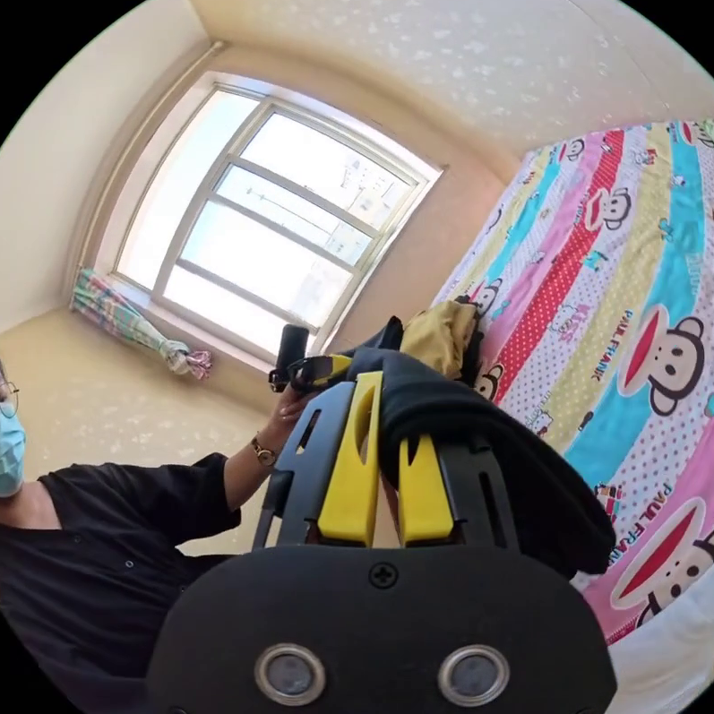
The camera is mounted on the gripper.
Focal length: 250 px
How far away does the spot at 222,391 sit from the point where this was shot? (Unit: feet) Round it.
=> Close to 6 feet.
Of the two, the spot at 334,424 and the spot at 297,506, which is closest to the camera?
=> The spot at 297,506, by the look of it.
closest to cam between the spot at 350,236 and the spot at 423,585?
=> The nearer one is the spot at 423,585.
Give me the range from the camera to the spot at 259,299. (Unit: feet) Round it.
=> The camera is 6 feet from the spot at 259,299.
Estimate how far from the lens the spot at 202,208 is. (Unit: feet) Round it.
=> Maybe 5 feet.
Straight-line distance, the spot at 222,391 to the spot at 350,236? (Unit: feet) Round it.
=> Best guess: 5 feet.
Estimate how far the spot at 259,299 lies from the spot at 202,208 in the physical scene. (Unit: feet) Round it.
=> It's about 3 feet.
